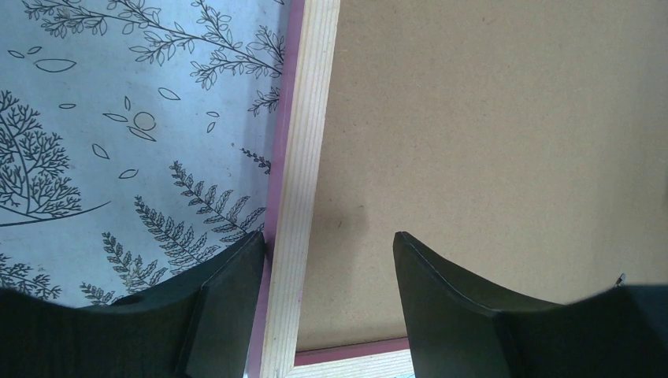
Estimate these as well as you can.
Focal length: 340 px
Question: Which one is less deep in the scene, the pale wooden rail at pixel <303, 157> or the brown board at pixel <488, 142>? Use a full sentence.
Answer: Between the pale wooden rail at pixel <303, 157> and the brown board at pixel <488, 142>, the one closer to the camera is the pale wooden rail.

Question: Estimate, in the real 3D scene, the distance from the surface at <565, 23> to the surface at <377, 179>. [cm] Use a full sentence.
Answer: The distance of the surface at <565, 23> from the surface at <377, 179> is about 17.6 centimetres.

Question: Give the depth of the flowered tablecloth at pixel <119, 118> relative to the camera. [cm] Use a full sentence.
Answer: The flowered tablecloth at pixel <119, 118> lies at roughly 12.7 centimetres from the camera.

Question: Tell me: the surface at <55, 211> or the surface at <565, 23>, which is nearer the camera? Use a full sentence.
Answer: For the surface at <55, 211> versus the surface at <565, 23>, closer to the camera is the surface at <55, 211>.

